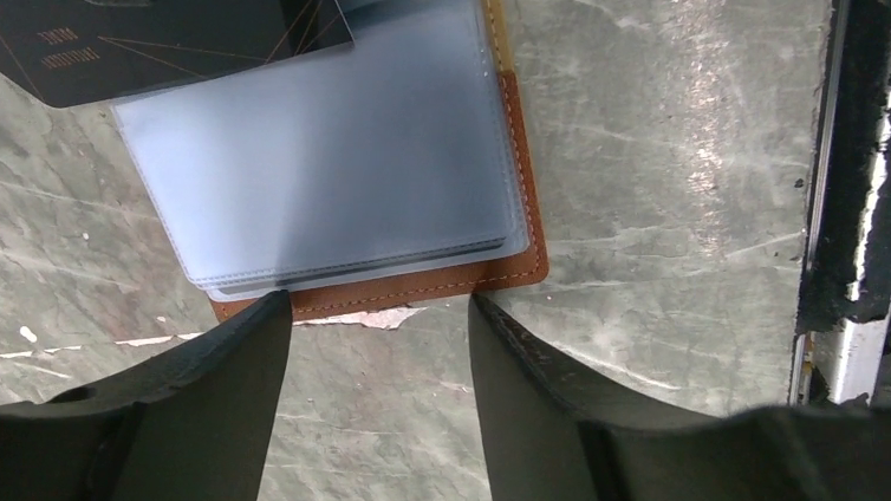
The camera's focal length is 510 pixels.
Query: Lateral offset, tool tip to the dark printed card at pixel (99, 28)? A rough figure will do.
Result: Left: 6 centimetres.
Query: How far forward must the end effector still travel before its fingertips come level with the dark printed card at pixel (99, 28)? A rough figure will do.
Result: 2 centimetres.
